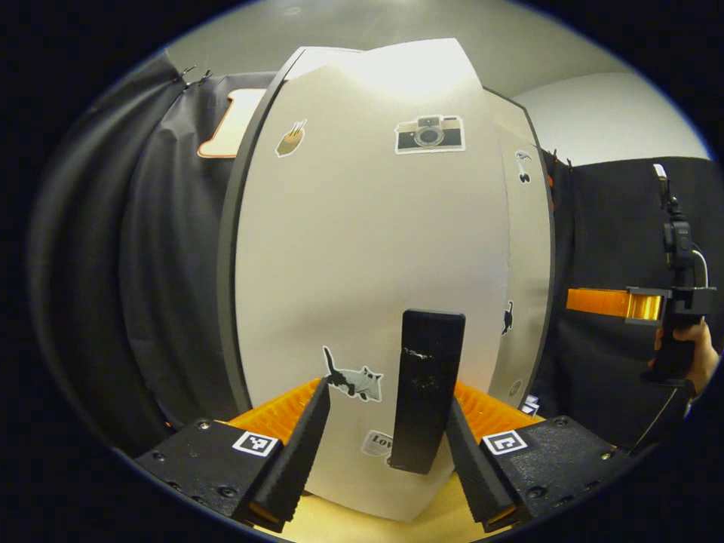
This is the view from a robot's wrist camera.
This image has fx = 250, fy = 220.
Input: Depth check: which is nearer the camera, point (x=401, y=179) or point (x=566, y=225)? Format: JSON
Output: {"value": "point (x=401, y=179)"}
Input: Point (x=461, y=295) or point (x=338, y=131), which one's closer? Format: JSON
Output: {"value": "point (x=461, y=295)"}
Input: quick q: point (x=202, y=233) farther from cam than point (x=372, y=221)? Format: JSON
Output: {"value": true}
